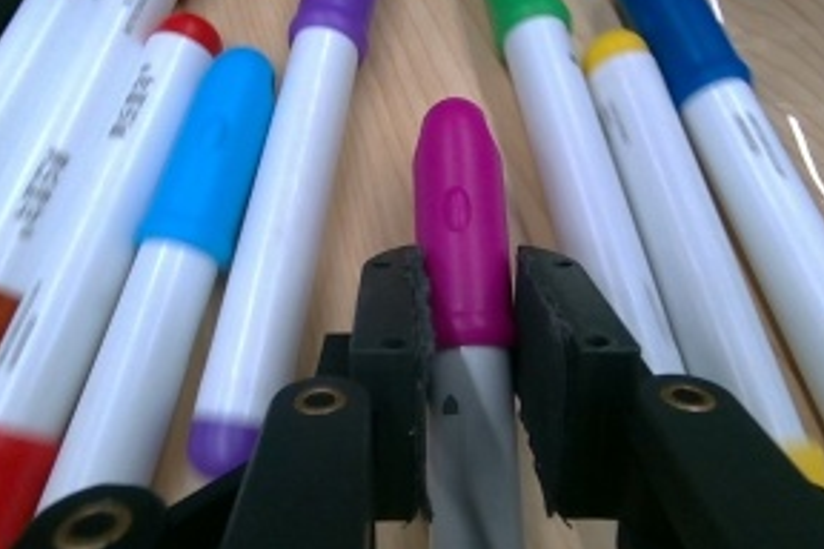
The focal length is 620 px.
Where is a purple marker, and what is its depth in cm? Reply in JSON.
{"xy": [256, 344], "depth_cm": 10.3}
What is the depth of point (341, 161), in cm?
13.3
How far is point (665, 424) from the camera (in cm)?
6.3
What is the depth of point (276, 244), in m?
0.110
